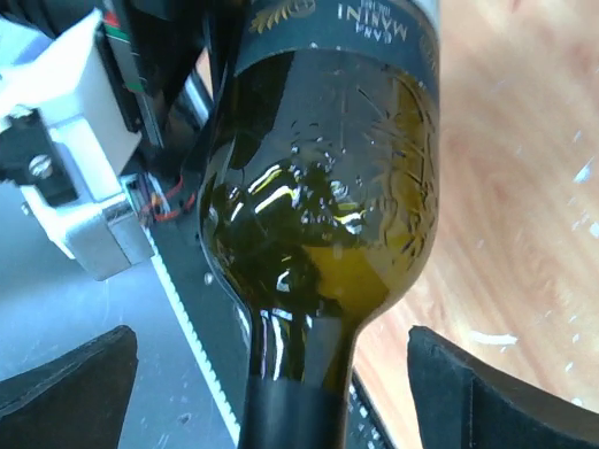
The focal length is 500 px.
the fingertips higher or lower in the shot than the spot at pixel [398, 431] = higher
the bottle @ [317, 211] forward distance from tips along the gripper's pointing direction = 1 cm
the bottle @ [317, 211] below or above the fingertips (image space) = above
